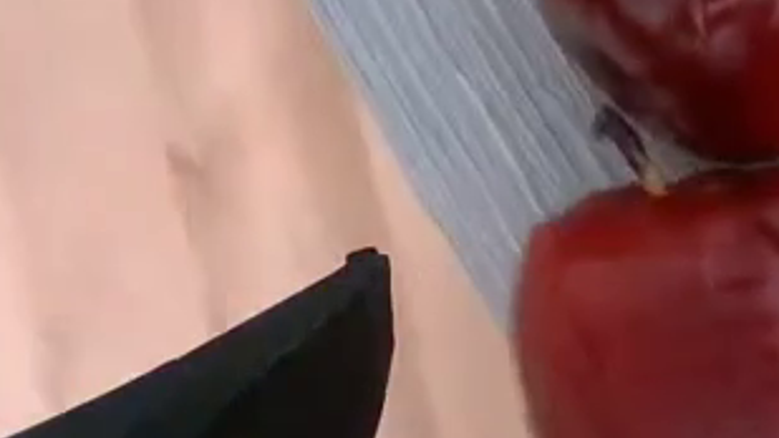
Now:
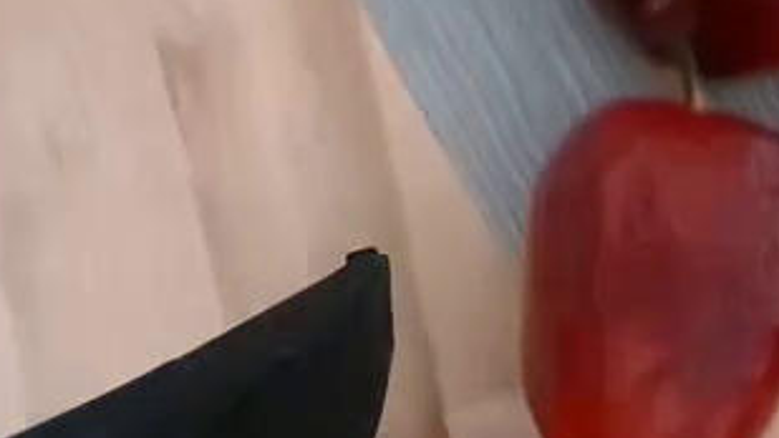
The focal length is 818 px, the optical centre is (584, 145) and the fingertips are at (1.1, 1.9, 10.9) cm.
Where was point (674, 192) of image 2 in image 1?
[628, 298]
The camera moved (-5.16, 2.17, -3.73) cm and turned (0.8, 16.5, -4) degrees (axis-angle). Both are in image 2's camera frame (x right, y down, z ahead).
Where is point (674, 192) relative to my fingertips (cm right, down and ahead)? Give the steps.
Match in image 1: (628, 298)
Lens distortion: small
Corrected for the turn = (628, 298) rotated by (-0.8, -16.5, 4) degrees = (377, 309)
Disparity in x = 377 - 674 = -297 px
Pixels from centre = 377 - 584 = -207 px
Depth = (focal length * move right - pixels from centre * move ahead) / disparity = (818 * (-5.16) - (-207) * (-3.73)) / (-297) = (-4220.88 - 772.11) / (-297) = -4992.99 / (-297) = 16.8 cm
Right of the camera = (x - centre x) * depth / focal length = (674 - 584) * 16.8 / 818 = 1.8 cm
Down from the camera = (y - centre y) * depth / focal length = (192 - 145) * 16.8 / 818 = 1.0 cm
Offset = (right, down, depth) - fingertips = (1.8, 1.0, 16.8) - (1.1, 1.9, 10.9) = (0.7, -0.9, 5.9) cm
If I closed now, would that point be between the fingertips? no
